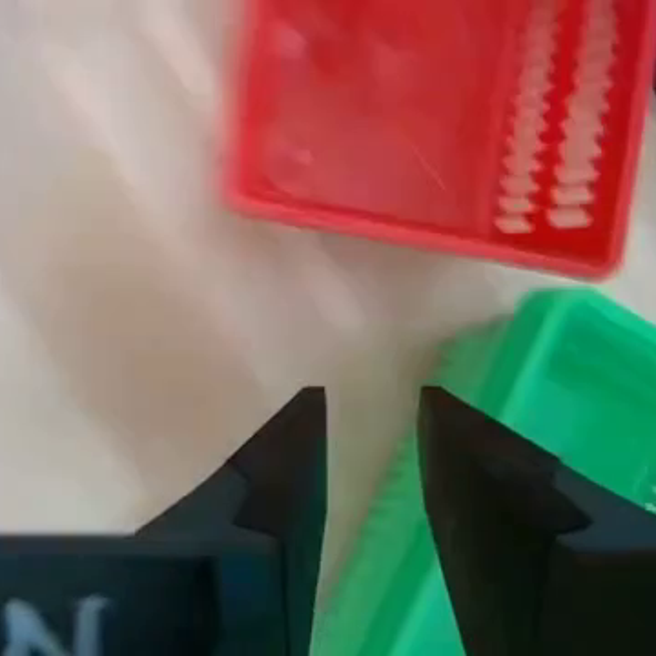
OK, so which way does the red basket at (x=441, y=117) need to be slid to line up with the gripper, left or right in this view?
Left.
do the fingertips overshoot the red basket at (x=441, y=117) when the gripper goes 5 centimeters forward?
No.
